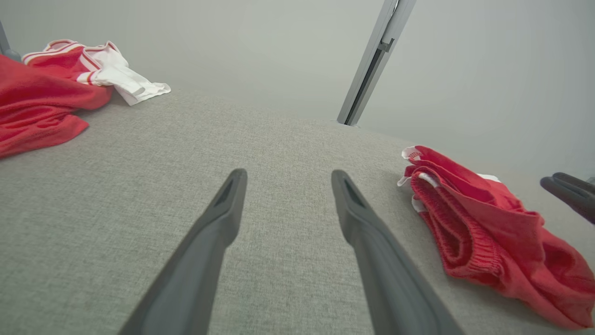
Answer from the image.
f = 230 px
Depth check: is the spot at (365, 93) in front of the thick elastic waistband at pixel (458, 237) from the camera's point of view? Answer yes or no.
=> no
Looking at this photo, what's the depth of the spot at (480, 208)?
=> approximately 184 mm
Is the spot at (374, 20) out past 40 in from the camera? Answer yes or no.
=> no
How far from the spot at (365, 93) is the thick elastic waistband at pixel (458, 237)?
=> approximately 568 mm
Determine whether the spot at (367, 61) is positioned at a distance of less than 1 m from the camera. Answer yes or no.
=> yes
